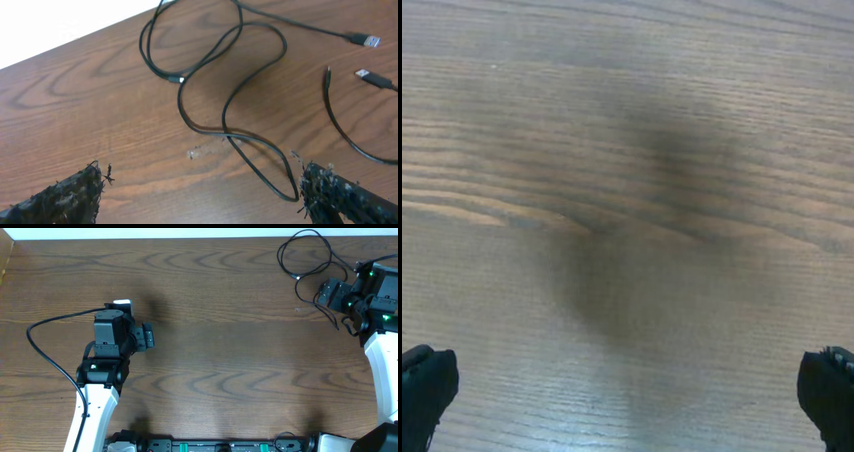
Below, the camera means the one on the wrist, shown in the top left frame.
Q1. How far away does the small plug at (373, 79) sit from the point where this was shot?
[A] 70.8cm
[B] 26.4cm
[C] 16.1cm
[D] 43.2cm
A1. B

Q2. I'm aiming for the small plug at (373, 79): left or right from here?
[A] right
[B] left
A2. A

